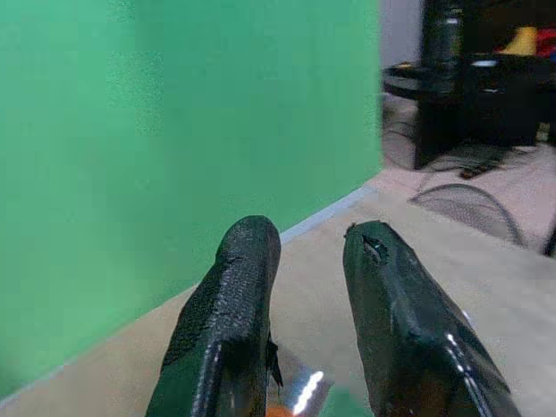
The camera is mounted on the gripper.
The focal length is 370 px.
The distance from the camera to the spot at (224, 299) is 6cm.
Looking through the camera, the spot at (369, 263) is about 8cm away.
The spot at (240, 227) appears at a camera distance of 8cm.
Measured point to point, the spot at (363, 255) and the spot at (224, 299) are 3cm apart.
The distance from the camera to the spot at (363, 255) comes out to 8cm.
